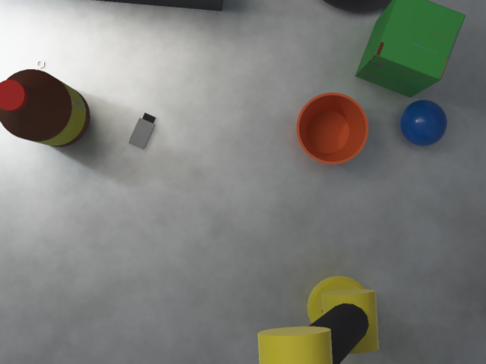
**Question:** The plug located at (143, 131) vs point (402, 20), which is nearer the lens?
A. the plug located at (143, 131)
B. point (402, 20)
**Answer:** B

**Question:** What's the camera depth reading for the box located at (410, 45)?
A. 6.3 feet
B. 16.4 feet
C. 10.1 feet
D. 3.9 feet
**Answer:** D

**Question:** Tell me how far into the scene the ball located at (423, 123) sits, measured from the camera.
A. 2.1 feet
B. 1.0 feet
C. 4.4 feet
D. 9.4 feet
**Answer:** C

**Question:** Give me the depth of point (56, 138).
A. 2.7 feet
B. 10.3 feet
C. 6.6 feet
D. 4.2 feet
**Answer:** D

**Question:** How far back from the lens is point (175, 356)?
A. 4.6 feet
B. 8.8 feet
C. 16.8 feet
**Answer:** A

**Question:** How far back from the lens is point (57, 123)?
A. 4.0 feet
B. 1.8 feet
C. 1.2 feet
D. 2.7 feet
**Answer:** A

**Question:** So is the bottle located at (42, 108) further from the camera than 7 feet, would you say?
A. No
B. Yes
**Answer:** A

